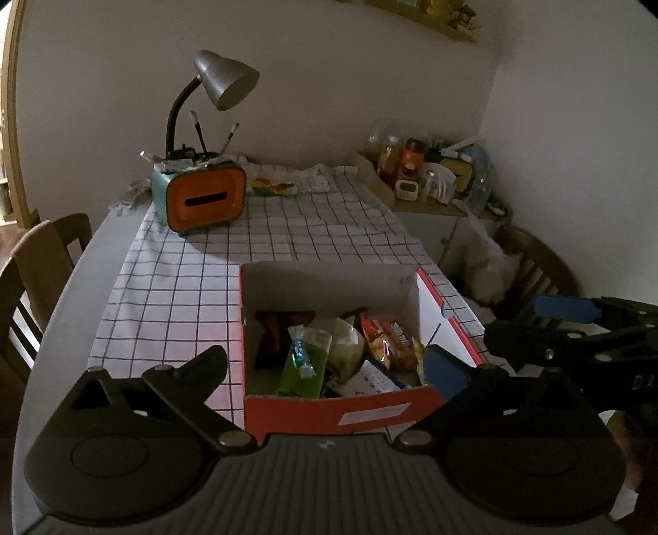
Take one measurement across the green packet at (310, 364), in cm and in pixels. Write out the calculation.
Physical size: about 4.5 cm
Endpoints: (286, 360), (325, 367)
Size in the image = sqrt((325 - 286)^2 + (367 - 360)^2) = 40 px
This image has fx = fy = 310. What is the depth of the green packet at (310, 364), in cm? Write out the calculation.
Distance from the camera = focal length * physical size / size in the image = 310 * 4.5 / 40 = 34.9 cm
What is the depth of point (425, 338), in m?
0.448
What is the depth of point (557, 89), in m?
0.726
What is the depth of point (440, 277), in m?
0.663
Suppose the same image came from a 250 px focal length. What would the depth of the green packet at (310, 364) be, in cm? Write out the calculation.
Distance from the camera = focal length * physical size / size in the image = 250 * 4.5 / 40 = 28.1 cm
